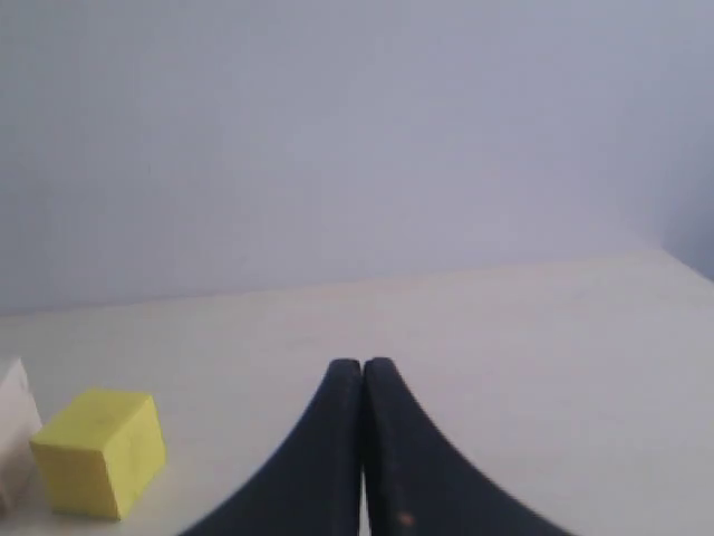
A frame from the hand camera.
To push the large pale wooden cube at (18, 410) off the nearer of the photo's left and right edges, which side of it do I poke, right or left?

right

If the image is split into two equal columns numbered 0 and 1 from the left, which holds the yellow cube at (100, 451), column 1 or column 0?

column 0

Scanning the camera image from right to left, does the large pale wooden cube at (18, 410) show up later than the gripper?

yes

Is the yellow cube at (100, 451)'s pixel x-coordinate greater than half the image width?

no

